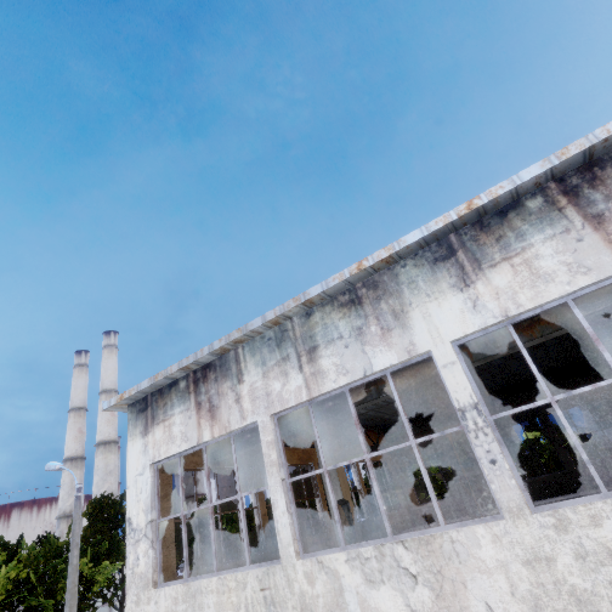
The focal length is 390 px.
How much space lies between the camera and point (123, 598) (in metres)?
24.7

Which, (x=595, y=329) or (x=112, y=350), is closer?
(x=595, y=329)

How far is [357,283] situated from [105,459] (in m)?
46.9

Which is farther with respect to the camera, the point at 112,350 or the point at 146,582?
the point at 112,350

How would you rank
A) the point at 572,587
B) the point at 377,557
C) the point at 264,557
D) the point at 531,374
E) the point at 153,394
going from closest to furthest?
the point at 572,587 < the point at 377,557 < the point at 153,394 < the point at 264,557 < the point at 531,374

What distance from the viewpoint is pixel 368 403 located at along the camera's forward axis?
10763mm

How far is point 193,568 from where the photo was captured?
127ft

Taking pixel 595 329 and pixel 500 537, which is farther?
pixel 595 329

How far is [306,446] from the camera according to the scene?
17.9m

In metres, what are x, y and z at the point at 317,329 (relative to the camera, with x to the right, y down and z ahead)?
(0.23, 0.50, 8.59)

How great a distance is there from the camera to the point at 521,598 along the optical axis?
567 centimetres

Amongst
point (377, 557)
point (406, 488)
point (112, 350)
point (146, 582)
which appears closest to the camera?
point (377, 557)

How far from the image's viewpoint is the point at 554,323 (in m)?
8.80

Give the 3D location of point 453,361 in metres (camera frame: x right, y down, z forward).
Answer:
(2.50, 0.93, 6.90)

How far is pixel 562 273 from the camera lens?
250 inches

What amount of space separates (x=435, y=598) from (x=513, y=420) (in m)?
18.6

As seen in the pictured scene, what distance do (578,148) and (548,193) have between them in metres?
0.78

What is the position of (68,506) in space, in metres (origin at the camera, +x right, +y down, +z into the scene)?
(-27.88, 23.41, 45.60)

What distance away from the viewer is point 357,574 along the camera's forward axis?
6844mm

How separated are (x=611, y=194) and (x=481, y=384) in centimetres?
1613

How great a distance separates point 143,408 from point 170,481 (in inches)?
89.6

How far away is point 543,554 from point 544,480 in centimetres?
1837

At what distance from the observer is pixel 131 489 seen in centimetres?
1042
